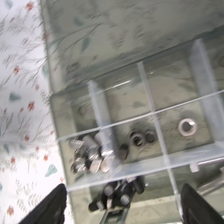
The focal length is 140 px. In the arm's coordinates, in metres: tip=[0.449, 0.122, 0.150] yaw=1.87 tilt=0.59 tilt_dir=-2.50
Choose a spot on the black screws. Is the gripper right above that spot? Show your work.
Black screws: pixel (115, 198)
Spot straight below the gripper: (141, 151)
Offset right in the image: about -0.040 m
Offset up in the image: about -0.064 m
Image right, in the arm's axes = (cos(yaw), sin(yaw)) = (cos(1.87), sin(1.87)) = (-0.295, 0.956)
Image up, in the arm's axes = (-sin(yaw), cos(yaw)) = (-0.956, -0.295)
Move = offset right * image right + offset up * image up = -0.040 * (-0.295, 0.956) + (-0.064) * (-0.956, -0.295) = (0.073, -0.019) m
New position = tip + move = (0.449, 0.122) + (0.073, -0.019) = (0.522, 0.103) m
Length of the move = sqrt(0.073^2 + (-0.019)^2) = 0.075 m
Lined up (within 0.02 m)? 0.075 >= 0.02, so no
